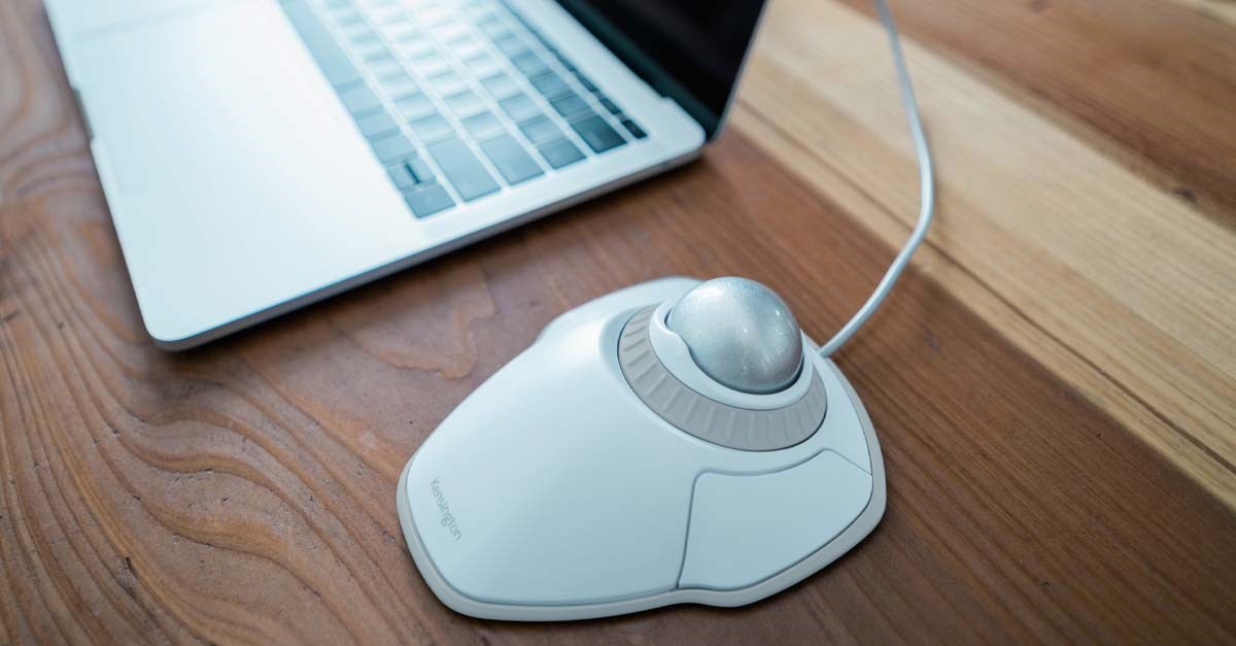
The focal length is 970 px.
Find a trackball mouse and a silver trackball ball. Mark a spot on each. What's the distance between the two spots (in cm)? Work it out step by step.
Trackball mouse: at (645, 463), depth: about 25.3 cm
Silver trackball ball: at (740, 334), depth: about 25.7 cm
Gap across the image: about 4.2 cm
Depth gap = 25.7 - 25.3 = 0.4 cm
Straight-line distance = sqrt(gap across the image^2 + depth gap^2) = sqrt(4.2^2 + 0.4^2) = 4.2 cm
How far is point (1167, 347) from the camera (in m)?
0.342
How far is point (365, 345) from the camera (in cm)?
32.3
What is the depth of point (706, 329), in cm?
26.0
